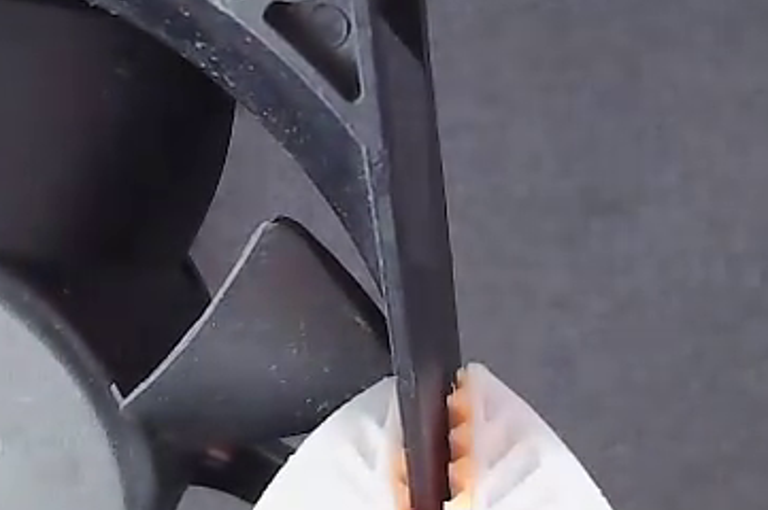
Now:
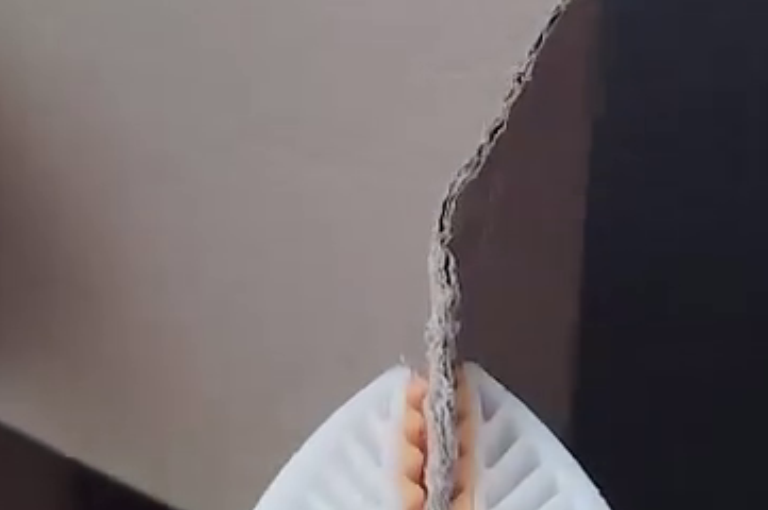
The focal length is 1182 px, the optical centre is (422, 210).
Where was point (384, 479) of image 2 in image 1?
moved
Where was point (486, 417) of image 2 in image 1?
moved
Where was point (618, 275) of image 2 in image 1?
out of view
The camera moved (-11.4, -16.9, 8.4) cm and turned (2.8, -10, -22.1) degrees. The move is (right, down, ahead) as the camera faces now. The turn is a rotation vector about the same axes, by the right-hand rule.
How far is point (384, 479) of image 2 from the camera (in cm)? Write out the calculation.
Same point in image 1: it moved, so can't triangulate
Depth ≈ 13.6 cm
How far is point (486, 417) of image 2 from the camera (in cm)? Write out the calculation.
Same point in image 1: it moved, so can't triangulate
Depth ≈ 14.5 cm
